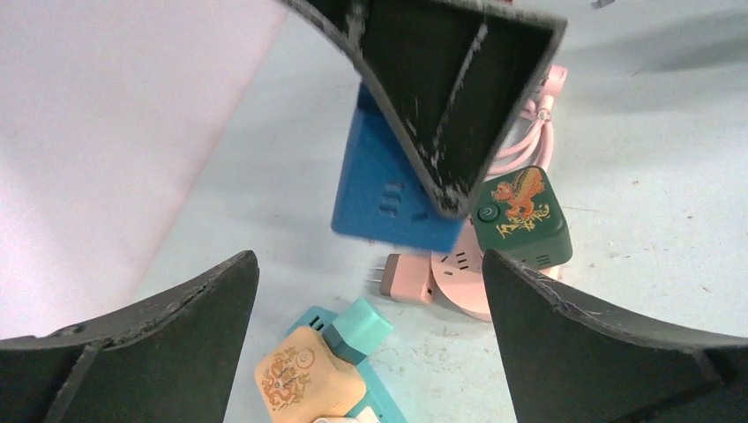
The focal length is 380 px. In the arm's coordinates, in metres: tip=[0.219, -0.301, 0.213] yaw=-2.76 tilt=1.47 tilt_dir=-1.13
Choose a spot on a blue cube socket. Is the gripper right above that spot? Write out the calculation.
Blue cube socket: at (385, 211)
Spot straight below the gripper: (497, 354)
Gap right in the picture ≈ 0.005 m, after correcting for the viewing angle (in raw pixels, the point is left of the landing spot)
Gap up in the picture ≈ 0.023 m
Picture right, in the arm's axes = (cos(yaw), sin(yaw)) = (cos(-2.76), sin(-2.76)) = (-0.928, -0.372)
Picture up, in the arm's axes = (-sin(yaw), cos(yaw)) = (0.372, -0.928)
Move = gap right × picture right + gap up × picture up = 0.005 × (-0.928, -0.372) + 0.023 × (0.372, -0.928) = (0.004, -0.023) m
Target = tip + move = (0.219, -0.301) + (0.004, -0.023) = (0.223, -0.324) m
Distance to move = √(0.004² + (-0.023)²) = 0.023 m
Lined up (within 0.02 m)? 0.023 ≥ 0.02, so no
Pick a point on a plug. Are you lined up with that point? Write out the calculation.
Plug: at (408, 285)
Spot straight below the gripper: (497, 354)
Gap right in the picture ≈ -0.061 m
Gap up in the picture ≈ 0.060 m
Picture right, in the arm's axes = (cos(yaw), sin(yaw)) = (cos(-2.76), sin(-2.76)) = (-0.928, -0.372)
Picture up, in the arm's axes = (-sin(yaw), cos(yaw)) = (0.372, -0.928)
Move = gap right × picture right + gap up × picture up = -0.061 × (-0.928, -0.372) + 0.060 × (0.372, -0.928) = (0.079, -0.033) m
Target = tip + move = (0.219, -0.301) + (0.079, -0.033) = (0.298, -0.334) m
Distance to move = √(0.079² + (-0.033)²) = 0.086 m
Lined up (within 0.02 m)? 0.086 ≥ 0.02, so no
